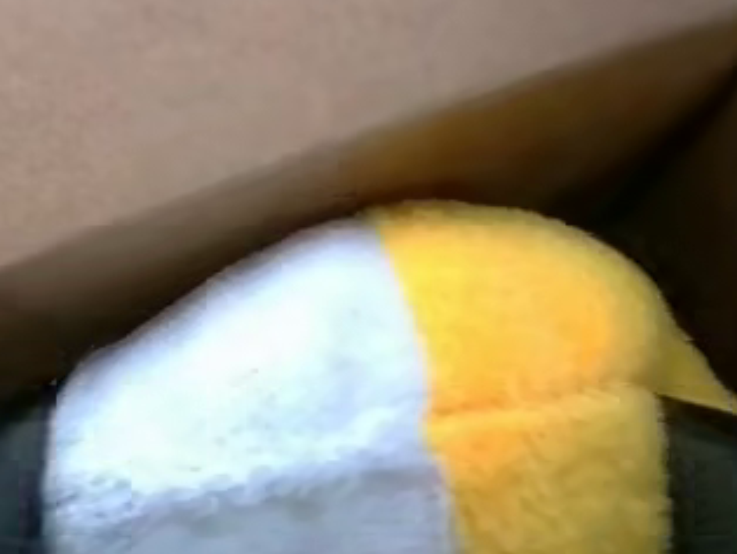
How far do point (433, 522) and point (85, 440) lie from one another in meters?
0.031

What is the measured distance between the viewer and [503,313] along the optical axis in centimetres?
8.7

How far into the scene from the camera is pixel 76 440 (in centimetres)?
8.0

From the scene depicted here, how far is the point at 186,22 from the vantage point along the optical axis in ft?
0.283

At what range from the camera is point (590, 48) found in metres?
0.089

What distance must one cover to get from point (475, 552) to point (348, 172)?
3.6 cm

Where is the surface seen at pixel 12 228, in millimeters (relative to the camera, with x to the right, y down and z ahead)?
(-30, -4, 76)

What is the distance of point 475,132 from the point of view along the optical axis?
0.092 meters

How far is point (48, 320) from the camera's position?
85 millimetres

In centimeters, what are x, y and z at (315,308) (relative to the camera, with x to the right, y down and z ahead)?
(-0.5, 0.3, 8.4)

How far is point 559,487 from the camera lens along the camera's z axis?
8.1 cm

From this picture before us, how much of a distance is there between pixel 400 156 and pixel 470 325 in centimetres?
1.7

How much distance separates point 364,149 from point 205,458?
0.031 meters

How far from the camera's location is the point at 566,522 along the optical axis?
0.266 feet

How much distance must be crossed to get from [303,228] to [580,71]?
30 mm

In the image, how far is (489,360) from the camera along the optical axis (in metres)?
0.084

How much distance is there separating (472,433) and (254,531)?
20 millimetres

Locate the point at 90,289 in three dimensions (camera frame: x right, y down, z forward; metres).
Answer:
(-0.026, 0.001, 0.084)
